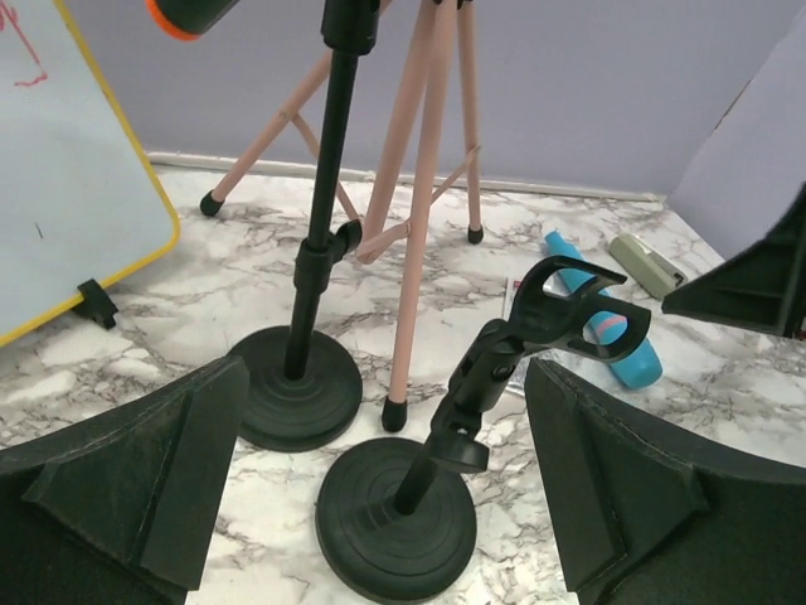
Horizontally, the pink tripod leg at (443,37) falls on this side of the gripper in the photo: right
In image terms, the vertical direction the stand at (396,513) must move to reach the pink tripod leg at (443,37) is up.
